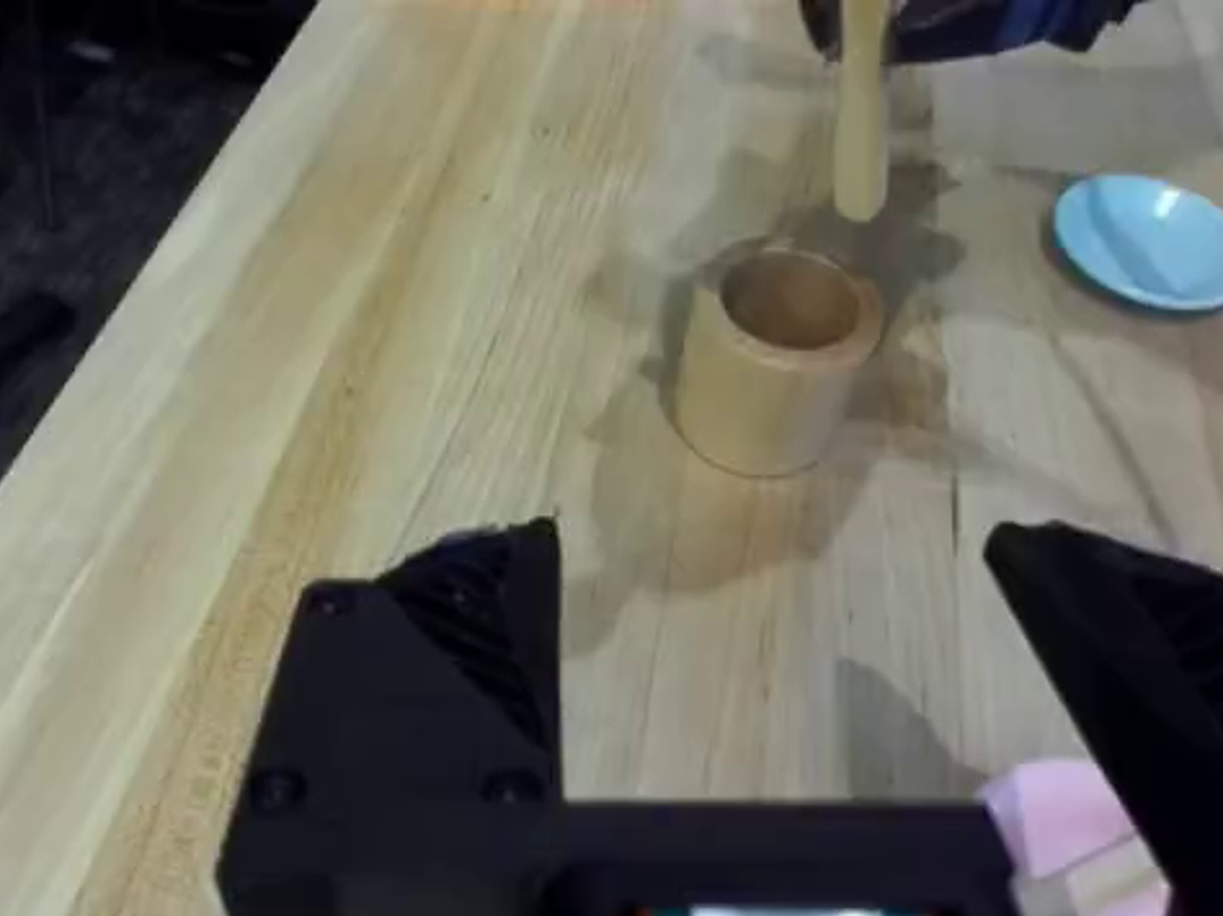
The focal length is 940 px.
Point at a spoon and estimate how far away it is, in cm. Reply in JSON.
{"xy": [857, 117], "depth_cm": 22.9}
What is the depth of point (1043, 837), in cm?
24.9
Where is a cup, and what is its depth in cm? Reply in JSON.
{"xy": [775, 354], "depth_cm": 28.0}
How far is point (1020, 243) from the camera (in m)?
0.397
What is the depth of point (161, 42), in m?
1.918
